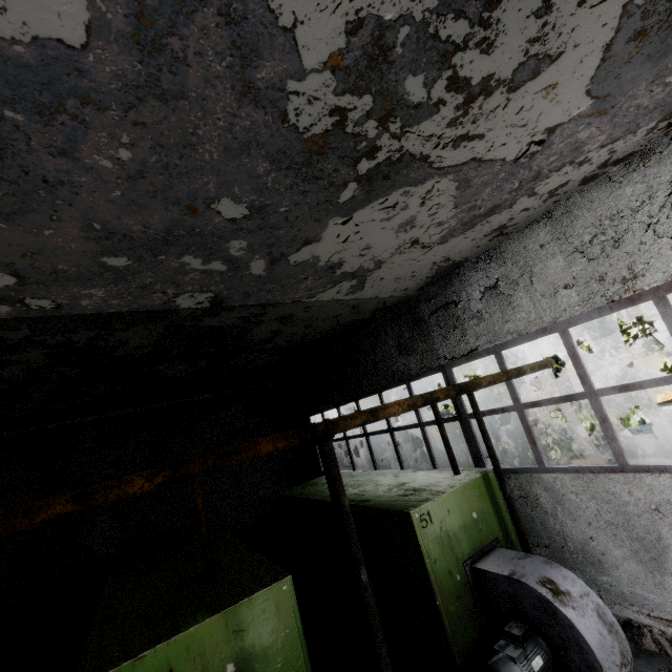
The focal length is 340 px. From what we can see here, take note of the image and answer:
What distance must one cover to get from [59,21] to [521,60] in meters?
3.20

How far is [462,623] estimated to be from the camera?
473 cm

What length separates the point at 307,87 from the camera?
249 cm

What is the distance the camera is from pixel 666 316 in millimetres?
4609

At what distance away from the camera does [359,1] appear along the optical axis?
6.75 ft

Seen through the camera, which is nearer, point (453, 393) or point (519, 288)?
point (453, 393)

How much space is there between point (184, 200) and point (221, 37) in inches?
58.8

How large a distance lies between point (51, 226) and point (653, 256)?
23.5 feet

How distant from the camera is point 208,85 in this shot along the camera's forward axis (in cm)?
229

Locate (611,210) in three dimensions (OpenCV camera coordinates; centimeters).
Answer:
(406, -185, 495)

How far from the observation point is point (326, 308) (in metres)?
7.39

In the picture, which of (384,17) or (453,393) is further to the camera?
(453,393)

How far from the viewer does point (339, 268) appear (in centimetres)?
562

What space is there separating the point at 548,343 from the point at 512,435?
1636 centimetres

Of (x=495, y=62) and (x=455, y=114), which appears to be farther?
(x=455, y=114)

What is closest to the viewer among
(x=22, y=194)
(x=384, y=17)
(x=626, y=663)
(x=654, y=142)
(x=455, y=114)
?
(x=384, y=17)

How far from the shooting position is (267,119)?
2645mm

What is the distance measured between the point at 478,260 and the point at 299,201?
4.56m

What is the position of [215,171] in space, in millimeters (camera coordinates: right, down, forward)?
(-1073, -1466, 2998)

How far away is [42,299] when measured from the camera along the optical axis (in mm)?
4164

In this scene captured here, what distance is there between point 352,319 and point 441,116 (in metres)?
6.02

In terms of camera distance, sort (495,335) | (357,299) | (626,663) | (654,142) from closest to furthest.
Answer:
(626,663) → (654,142) → (495,335) → (357,299)

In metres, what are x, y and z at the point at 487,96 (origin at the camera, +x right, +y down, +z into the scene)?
(1.36, -2.15, 3.02)
